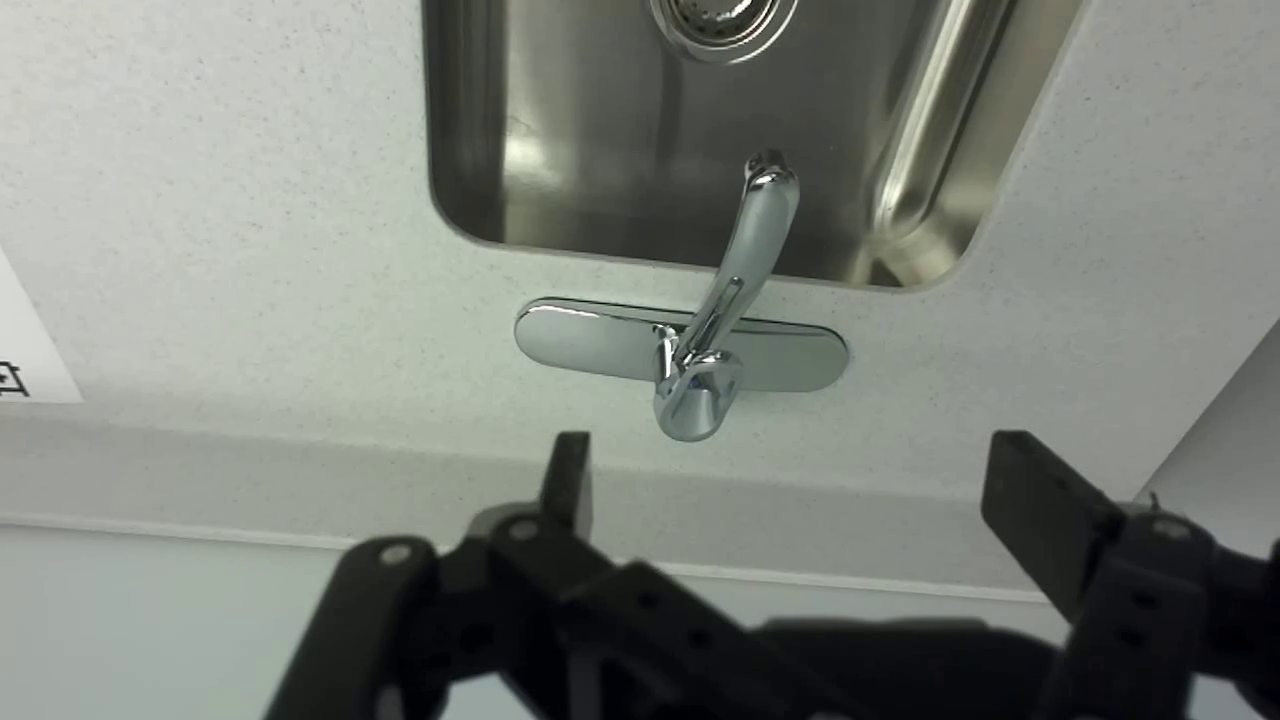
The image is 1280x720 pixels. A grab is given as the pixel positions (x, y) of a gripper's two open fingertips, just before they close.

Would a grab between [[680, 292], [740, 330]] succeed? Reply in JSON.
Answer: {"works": true}

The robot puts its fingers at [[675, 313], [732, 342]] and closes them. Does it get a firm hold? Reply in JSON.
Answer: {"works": true}

